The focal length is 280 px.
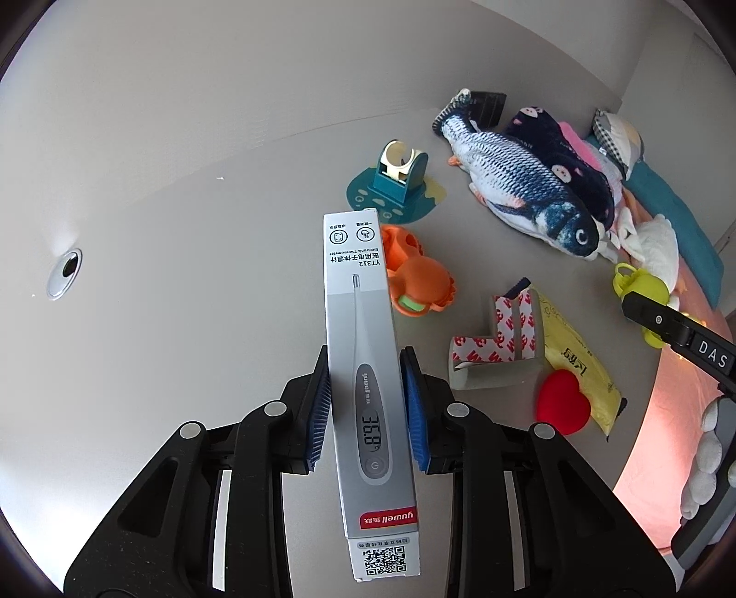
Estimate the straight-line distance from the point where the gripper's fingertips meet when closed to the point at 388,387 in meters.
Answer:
0.03

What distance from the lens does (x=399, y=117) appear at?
1.178 ft

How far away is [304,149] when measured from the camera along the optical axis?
284 millimetres

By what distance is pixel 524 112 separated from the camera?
44.9cm

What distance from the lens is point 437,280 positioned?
0.577 ft

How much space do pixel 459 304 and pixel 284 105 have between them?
28.2 cm

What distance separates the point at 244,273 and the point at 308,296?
52 mm

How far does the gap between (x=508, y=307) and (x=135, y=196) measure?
36.8 cm

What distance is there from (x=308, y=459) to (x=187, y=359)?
0.439 feet

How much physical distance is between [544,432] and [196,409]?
0.17 metres

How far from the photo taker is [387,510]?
0.251ft

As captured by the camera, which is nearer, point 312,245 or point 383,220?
point 312,245

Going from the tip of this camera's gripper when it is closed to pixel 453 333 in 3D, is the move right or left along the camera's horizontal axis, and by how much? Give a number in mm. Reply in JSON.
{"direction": "right", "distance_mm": 57}

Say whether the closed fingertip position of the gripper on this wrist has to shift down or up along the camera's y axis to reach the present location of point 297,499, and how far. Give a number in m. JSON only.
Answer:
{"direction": "down", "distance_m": 0.076}

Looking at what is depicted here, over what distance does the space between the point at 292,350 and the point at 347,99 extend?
316mm

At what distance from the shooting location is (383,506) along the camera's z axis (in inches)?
3.04

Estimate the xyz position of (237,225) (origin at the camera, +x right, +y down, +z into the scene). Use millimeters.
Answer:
(-110, -56, 215)

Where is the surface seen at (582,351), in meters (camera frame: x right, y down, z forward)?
(0.162, 0.045, 0.169)

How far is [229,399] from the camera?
0.14 meters

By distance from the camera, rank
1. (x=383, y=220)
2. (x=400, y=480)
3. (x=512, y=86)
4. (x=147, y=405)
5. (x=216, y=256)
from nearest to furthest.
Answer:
(x=400, y=480)
(x=147, y=405)
(x=216, y=256)
(x=383, y=220)
(x=512, y=86)

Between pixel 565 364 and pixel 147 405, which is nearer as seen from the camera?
pixel 147 405

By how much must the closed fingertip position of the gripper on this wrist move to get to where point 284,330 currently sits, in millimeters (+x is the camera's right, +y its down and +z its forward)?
(-53, -11, 42)

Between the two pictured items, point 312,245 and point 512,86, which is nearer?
point 312,245

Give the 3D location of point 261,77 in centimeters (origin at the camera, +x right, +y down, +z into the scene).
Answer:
(-11.2, -22.5, 21.8)

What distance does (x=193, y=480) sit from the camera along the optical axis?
0.05 metres

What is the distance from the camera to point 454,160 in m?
0.29

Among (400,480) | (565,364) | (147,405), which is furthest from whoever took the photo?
(565,364)
